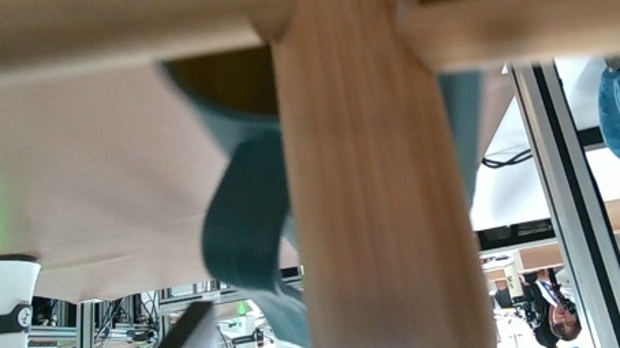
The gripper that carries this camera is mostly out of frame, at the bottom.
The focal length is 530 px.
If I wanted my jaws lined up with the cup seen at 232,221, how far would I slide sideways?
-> Left by 0.02 m
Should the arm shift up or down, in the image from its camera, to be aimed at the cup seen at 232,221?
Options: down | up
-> up
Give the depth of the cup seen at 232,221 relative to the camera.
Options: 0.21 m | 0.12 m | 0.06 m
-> 0.12 m
